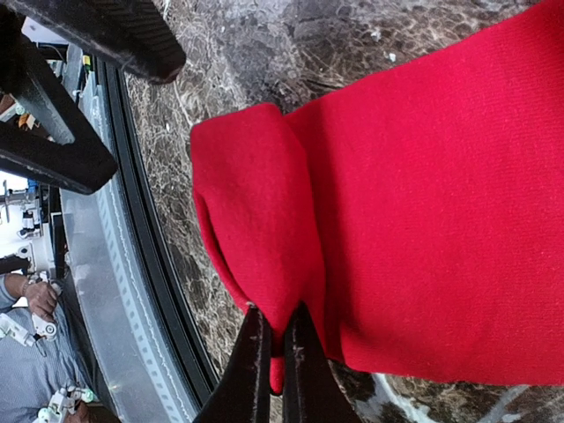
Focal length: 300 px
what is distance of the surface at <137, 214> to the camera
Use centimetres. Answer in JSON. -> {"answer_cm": 19.9}
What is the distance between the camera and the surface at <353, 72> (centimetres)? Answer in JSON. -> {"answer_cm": 7.7}
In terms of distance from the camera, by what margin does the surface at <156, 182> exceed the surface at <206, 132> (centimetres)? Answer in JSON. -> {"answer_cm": 9.0}
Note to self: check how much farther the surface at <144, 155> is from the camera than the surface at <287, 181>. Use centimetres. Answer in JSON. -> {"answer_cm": 11.0}
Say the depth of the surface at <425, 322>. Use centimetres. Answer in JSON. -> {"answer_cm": 6.2}
